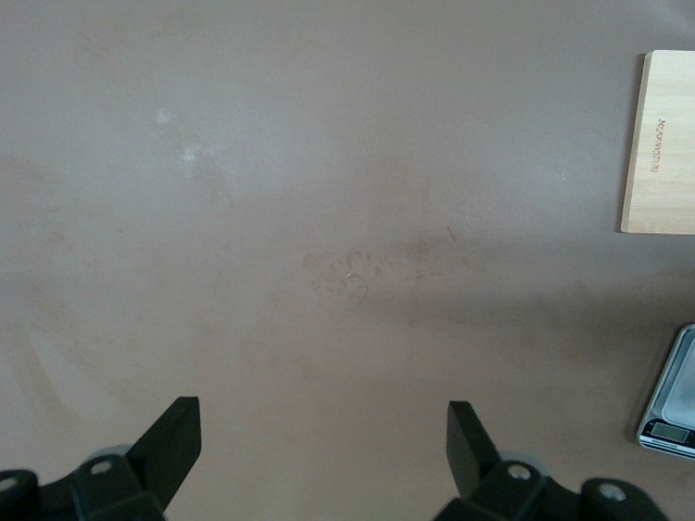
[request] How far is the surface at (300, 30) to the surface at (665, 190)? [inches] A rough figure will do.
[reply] The actual distance between the surface at (300, 30) and the surface at (665, 190) is close to 21 inches.
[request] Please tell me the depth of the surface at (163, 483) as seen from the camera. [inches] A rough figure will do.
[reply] Along the camera's viewing axis, the surface at (163, 483) is 5 inches out.
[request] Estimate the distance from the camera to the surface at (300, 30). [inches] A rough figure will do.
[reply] Measured from the camera, the surface at (300, 30) is 22 inches away.
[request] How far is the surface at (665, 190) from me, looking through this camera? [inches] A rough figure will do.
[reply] In this image, the depth of the surface at (665, 190) is roughly 23 inches.
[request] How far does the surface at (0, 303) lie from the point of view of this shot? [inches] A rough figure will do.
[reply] The distance from the camera to the surface at (0, 303) is 24 inches.
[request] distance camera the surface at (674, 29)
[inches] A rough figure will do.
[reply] Seen from the camera, the surface at (674, 29) lies at a depth of 22 inches.
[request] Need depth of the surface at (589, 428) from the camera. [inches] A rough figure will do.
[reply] The surface at (589, 428) has a depth from the camera of 26 inches.
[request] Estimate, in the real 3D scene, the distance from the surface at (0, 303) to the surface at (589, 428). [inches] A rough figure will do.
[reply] The direct distance between the surface at (0, 303) and the surface at (589, 428) works out to 36 inches.
